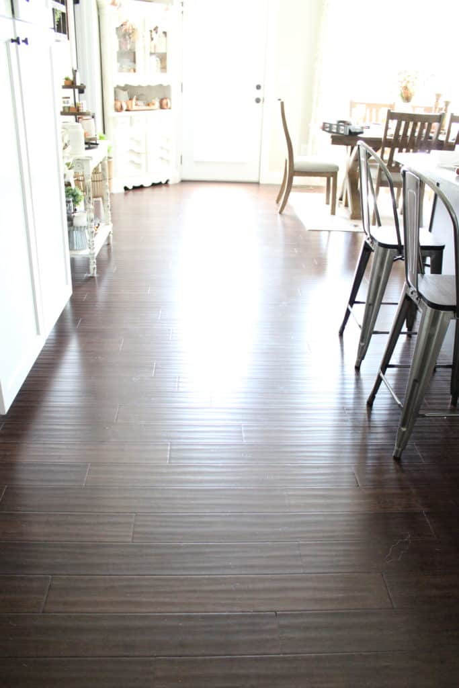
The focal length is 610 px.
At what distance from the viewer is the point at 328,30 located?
21.9 feet

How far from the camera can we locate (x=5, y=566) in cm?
169

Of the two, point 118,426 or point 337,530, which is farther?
point 118,426

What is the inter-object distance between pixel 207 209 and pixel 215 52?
84.9 inches

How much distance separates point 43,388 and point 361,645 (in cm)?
169

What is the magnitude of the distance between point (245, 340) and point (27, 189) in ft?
4.23

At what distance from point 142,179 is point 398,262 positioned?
10.9ft

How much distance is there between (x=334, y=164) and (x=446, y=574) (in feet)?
15.3

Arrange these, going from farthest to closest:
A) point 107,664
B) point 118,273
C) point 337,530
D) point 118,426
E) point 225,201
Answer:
point 225,201 > point 118,273 > point 118,426 > point 337,530 > point 107,664

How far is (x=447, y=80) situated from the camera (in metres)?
6.91

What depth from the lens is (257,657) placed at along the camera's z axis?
146cm

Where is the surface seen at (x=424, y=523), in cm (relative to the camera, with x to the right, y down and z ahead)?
(62, 57, 193)

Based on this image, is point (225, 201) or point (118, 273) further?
point (225, 201)

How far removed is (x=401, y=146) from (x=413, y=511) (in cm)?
397

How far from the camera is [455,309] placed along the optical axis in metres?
2.04

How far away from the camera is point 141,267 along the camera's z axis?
4.20 m

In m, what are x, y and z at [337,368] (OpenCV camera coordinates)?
(0.52, 0.12, 2.92)

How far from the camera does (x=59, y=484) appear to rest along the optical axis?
202cm

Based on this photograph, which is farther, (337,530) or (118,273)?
(118,273)

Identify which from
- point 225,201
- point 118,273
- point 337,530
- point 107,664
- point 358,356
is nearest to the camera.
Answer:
point 107,664

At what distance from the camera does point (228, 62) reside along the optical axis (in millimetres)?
6844

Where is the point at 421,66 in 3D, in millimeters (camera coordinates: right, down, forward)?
(2219, -3220, 7023)

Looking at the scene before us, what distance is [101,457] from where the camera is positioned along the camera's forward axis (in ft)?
7.13
